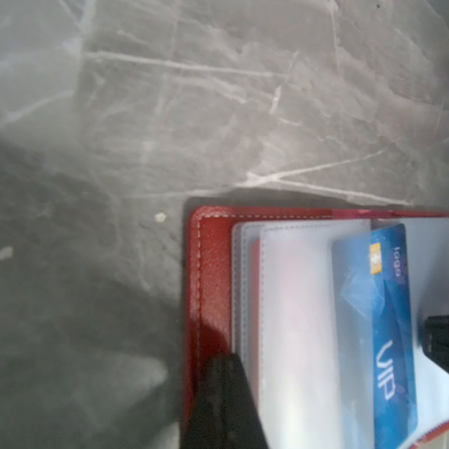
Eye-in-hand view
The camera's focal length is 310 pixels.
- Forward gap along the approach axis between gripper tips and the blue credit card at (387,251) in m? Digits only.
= 0.040
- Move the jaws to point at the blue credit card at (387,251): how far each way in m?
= right: 0.066, then up: 0.013
